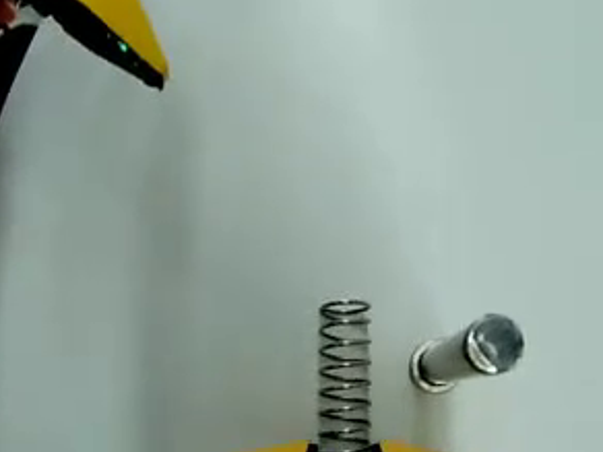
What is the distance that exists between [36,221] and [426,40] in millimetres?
188

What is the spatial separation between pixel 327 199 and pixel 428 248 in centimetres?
3.9

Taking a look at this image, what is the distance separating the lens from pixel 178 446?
0.123 meters

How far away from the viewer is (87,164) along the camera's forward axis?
170 mm

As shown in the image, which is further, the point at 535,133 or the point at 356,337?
the point at 535,133

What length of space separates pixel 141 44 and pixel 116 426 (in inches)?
4.64

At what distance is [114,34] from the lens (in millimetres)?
95

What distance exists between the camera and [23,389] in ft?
0.443

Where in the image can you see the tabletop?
[546, 40]

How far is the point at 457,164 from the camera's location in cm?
15.1

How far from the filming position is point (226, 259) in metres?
0.146

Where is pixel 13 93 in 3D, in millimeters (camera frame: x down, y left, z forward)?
(-74, 164, 199)

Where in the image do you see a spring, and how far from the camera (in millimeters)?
[343,360], 127 millimeters

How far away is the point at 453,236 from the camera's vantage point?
0.462ft

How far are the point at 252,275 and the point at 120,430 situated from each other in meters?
0.071

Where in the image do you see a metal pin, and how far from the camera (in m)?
[463, 351], 0.072 m

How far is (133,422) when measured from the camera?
12.7cm

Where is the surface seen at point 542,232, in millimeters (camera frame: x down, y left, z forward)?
(2, -85, 138)

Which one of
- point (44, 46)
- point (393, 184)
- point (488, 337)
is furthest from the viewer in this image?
point (44, 46)

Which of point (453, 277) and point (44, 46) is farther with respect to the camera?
point (44, 46)
